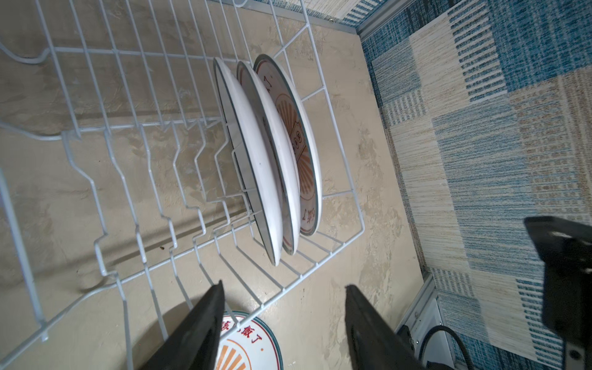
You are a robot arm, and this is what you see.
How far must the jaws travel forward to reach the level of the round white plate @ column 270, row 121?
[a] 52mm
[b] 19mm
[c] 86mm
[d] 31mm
c
